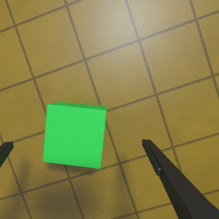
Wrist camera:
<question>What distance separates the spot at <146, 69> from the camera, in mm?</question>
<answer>207 mm</answer>
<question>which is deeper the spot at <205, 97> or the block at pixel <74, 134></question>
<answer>the spot at <205, 97></answer>
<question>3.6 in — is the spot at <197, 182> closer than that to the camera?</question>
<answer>no</answer>
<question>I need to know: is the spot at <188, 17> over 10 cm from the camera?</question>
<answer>yes</answer>
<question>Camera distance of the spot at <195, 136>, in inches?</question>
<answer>8.5 in</answer>
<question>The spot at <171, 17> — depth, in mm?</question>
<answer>203 mm</answer>
